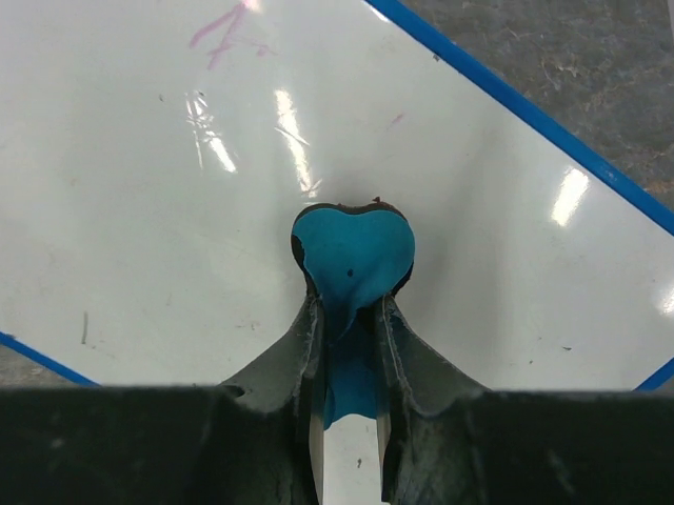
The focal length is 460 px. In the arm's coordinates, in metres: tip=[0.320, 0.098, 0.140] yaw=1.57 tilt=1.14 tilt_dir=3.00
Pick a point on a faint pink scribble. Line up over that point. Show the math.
Faint pink scribble: at (230, 34)
Spot straight below the gripper: (353, 305)
Offset right in the picture ≈ -0.044 m
Offset up in the picture ≈ 0.090 m
Picture right, in the arm's axes = (cos(yaw), sin(yaw)) = (cos(1.57), sin(1.57)) = (0.001, 1.000)
Picture up, in the arm's axes = (-sin(yaw), cos(yaw)) = (-1.000, 0.001)
Move = offset right · picture right + offset up · picture up = -0.044 · (0.001, 1.000) + 0.090 · (-1.000, 0.001) = (-0.090, -0.044) m
New position = tip + move = (0.320, 0.098) + (-0.090, -0.044) = (0.230, 0.054) m
Length of the move = √((-0.090)² + (-0.044)²) = 0.100 m
Already lined up (within 0.02 m)? 0.100 ≥ 0.02, so no
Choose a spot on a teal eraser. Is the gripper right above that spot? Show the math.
Teal eraser: at (353, 254)
Spot straight below the gripper: (353, 305)
Offset right in the picture ≈ -0.005 m
Offset up in the picture ≈ 0.012 m
Picture right, in the arm's axes = (cos(yaw), sin(yaw)) = (cos(1.57), sin(1.57)) = (0.001, 1.000)
Picture up, in the arm's axes = (-sin(yaw), cos(yaw)) = (-1.000, 0.001)
Move = offset right · picture right + offset up · picture up = -0.005 · (0.001, 1.000) + 0.012 · (-1.000, 0.001) = (-0.012, -0.005) m
New position = tip + move = (0.320, 0.098) + (-0.012, -0.005) = (0.308, 0.093) m
Length of the move = √((-0.012)² + (-0.005)²) = 0.013 m
Lined up (within 0.02 m)? 0.013 < 0.02, so yes
